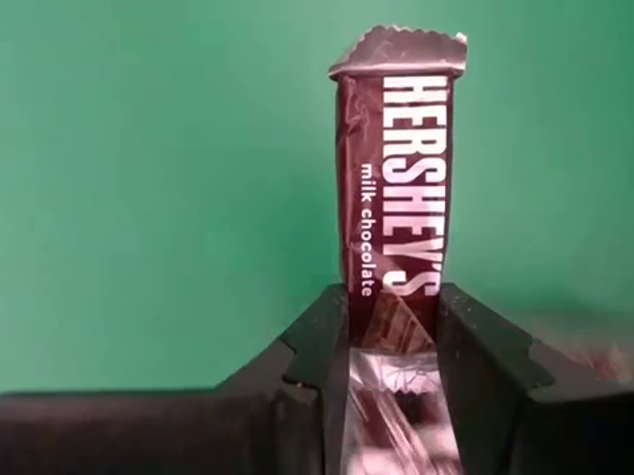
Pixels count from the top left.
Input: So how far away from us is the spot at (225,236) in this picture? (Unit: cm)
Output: approximately 21.3 centimetres
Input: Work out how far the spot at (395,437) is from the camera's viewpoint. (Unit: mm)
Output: approximately 215 millimetres
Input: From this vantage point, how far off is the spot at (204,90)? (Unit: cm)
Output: approximately 20.5 centimetres
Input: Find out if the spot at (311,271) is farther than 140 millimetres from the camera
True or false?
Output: true
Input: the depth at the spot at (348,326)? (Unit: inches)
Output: approximately 3.4 inches
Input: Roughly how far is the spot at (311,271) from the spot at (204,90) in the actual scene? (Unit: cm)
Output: approximately 10.0 centimetres
